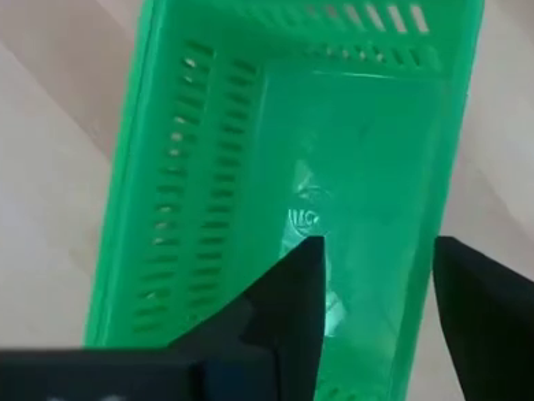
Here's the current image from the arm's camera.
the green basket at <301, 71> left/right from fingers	2.4 cm left
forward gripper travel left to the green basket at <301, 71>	10.5 cm
